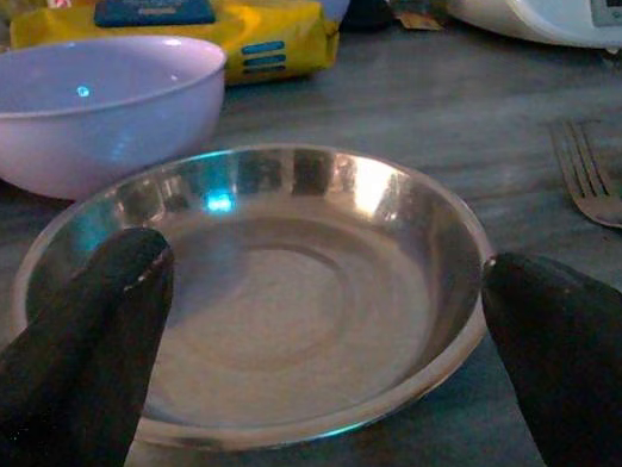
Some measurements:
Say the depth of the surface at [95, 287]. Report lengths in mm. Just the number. 74
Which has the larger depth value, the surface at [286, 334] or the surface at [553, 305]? surface at [286, 334]
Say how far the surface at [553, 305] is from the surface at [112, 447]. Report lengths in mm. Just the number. 72
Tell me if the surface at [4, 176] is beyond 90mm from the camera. Yep.
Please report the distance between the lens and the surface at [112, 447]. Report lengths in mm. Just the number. 72
